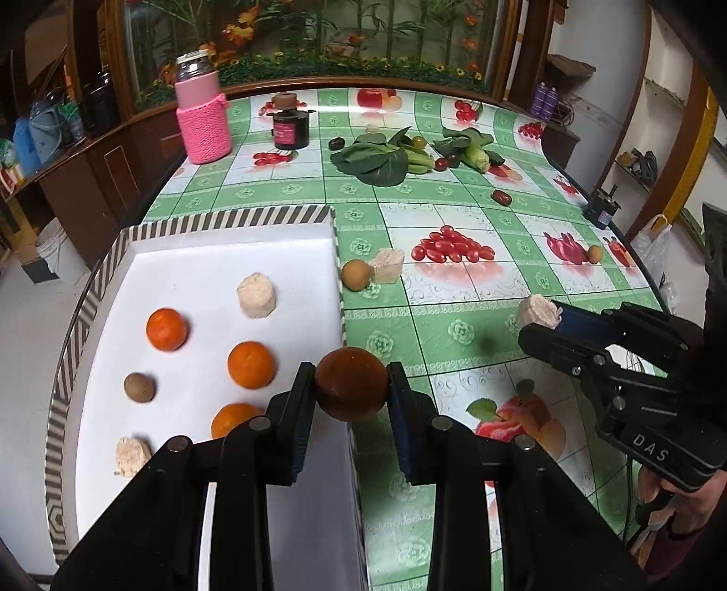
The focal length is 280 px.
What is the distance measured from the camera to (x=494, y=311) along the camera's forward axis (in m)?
0.223

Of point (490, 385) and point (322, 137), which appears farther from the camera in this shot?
point (322, 137)

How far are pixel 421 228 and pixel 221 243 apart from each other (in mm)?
201

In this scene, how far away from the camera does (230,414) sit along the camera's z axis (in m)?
0.132

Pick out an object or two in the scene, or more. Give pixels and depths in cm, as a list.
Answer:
- striped tray (213, 222): 22.9 cm
- dark brown fruit (352, 384): 9.9 cm

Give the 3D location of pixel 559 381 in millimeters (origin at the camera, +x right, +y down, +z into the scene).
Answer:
(177, 71, 181)

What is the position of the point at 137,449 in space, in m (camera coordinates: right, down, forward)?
(-0.135, 0.096, 0.120)

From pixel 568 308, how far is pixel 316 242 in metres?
0.210

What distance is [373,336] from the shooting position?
0.203 m

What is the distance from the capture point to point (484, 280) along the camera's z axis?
24.4 centimetres

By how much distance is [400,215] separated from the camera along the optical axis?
0.290m

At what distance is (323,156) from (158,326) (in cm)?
32.5

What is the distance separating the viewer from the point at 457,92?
987 millimetres

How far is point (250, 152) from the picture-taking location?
1.246 feet

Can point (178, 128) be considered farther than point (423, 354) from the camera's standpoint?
Yes

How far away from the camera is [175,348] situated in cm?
17.5

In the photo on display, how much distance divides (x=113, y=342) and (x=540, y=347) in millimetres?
309
